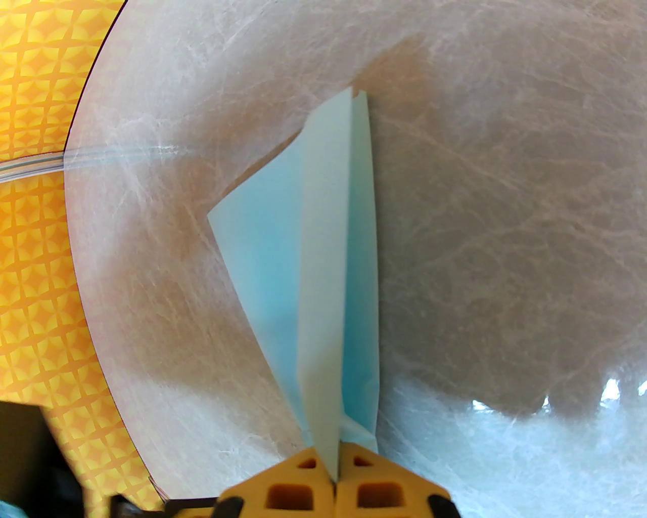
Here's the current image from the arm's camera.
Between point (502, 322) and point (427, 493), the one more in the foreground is point (427, 493).
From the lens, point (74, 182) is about 40.2 cm away.
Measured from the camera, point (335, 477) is 6.8 cm away.
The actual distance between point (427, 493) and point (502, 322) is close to 5.1 cm.
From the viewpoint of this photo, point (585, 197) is 6.4 cm away.
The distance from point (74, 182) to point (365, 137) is 52.6 cm.
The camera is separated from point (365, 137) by 9.9 cm.
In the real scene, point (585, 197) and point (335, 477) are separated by 9.2 cm, point to point.
